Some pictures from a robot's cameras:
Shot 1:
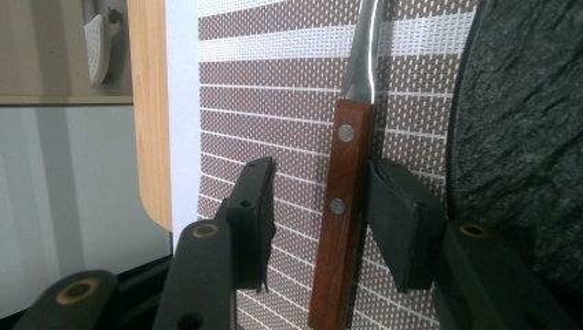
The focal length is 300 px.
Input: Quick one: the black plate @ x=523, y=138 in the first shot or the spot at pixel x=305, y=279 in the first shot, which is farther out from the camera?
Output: I think the spot at pixel x=305, y=279 in the first shot.
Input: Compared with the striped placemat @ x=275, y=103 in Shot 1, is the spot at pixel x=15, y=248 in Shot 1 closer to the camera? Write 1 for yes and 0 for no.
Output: 0
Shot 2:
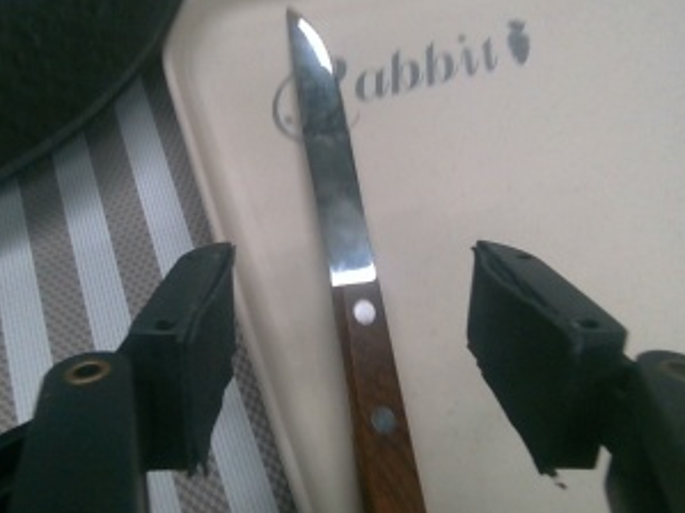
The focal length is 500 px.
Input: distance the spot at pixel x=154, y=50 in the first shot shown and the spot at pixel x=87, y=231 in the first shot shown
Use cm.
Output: Roughly 107.3 centimetres.
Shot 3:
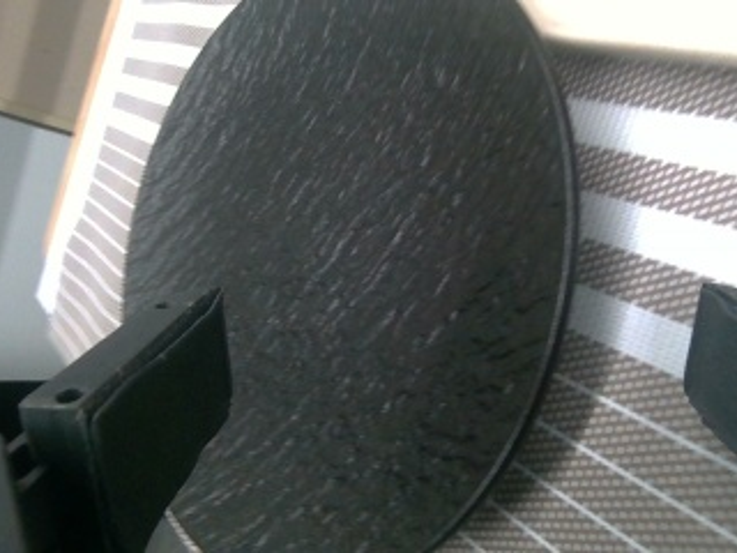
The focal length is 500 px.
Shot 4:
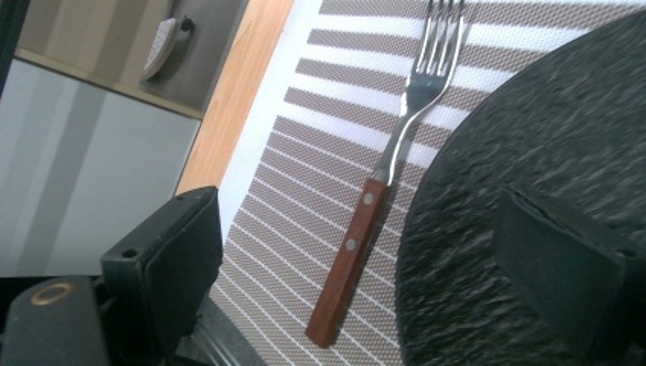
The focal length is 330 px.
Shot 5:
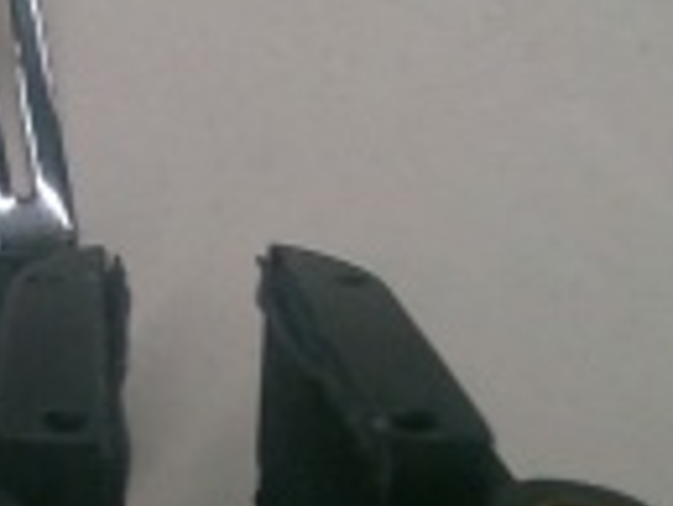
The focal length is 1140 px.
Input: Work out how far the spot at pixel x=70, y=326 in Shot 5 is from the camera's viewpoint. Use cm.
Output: It's about 8.9 centimetres away.
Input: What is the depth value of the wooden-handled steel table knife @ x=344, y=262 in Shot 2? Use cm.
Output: Its depth is about 14.3 centimetres.
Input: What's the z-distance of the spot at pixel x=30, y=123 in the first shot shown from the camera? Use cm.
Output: I'd say 88.9 centimetres.
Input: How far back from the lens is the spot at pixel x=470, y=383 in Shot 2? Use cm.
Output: It's 14.0 centimetres away.
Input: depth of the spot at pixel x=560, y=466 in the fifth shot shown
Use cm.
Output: Close to 14.2 centimetres.
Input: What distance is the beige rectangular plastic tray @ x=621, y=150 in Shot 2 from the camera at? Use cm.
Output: I'd estimate 17.6 centimetres.
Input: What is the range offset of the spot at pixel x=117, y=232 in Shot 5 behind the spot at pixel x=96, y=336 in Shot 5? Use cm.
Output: Just about 4.7 centimetres.
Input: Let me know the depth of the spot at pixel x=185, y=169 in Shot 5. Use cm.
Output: The depth is 14.0 centimetres.
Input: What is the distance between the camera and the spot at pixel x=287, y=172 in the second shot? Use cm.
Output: 15.6 centimetres from the camera.
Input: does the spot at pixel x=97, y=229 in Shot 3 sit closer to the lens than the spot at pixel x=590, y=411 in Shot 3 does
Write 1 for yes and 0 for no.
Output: 0
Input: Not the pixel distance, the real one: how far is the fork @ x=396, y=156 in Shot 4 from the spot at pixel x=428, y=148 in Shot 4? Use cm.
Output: Estimated: 1.8 centimetres.
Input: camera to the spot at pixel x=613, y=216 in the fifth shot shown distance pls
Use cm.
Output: Around 15.5 centimetres.
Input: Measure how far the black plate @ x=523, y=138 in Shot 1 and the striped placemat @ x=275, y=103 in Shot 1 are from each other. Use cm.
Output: 9.3 centimetres or so.
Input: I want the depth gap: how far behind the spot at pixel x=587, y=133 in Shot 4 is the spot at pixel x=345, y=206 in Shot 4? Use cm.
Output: 7.6 centimetres more distance.
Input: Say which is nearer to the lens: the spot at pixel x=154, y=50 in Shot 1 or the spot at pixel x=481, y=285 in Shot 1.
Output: That's the spot at pixel x=481, y=285 in Shot 1.
